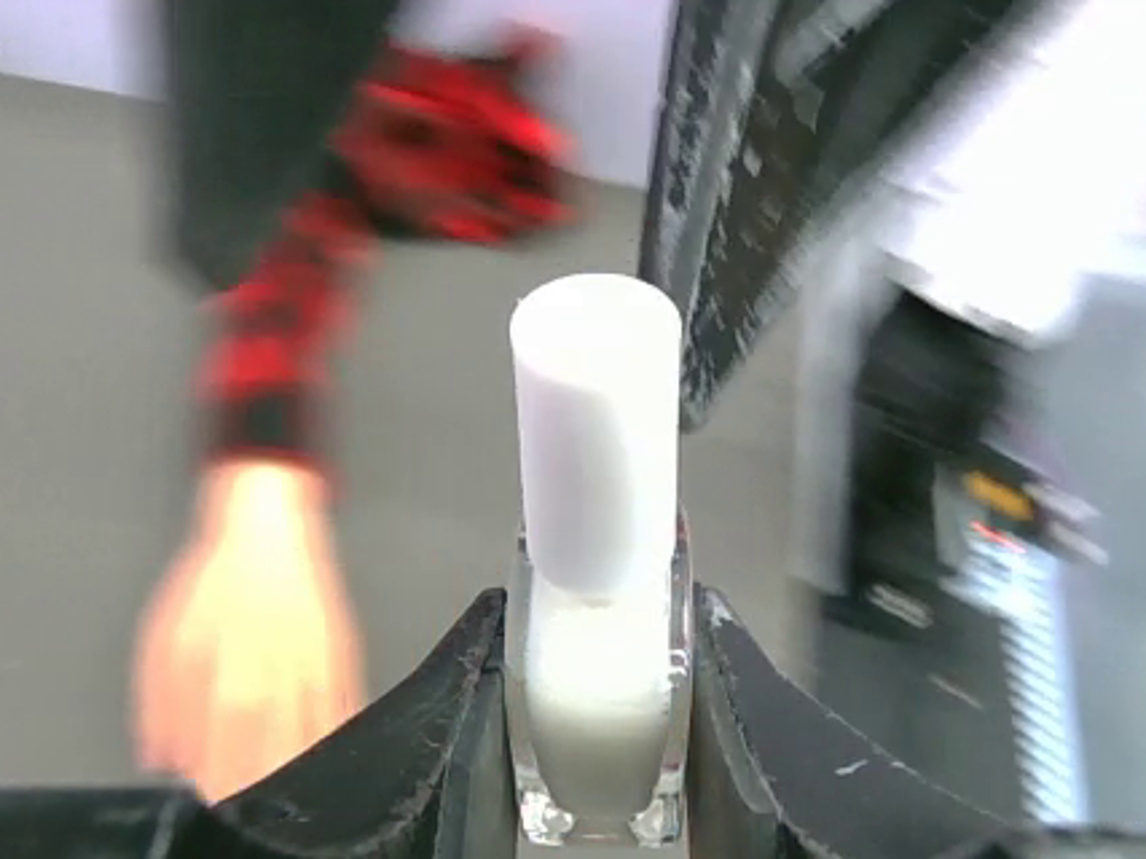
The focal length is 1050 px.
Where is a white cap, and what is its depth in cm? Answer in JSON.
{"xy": [597, 336], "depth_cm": 9.3}
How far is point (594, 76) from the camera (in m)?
0.765
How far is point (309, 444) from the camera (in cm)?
55.8
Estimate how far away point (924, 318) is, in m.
0.490
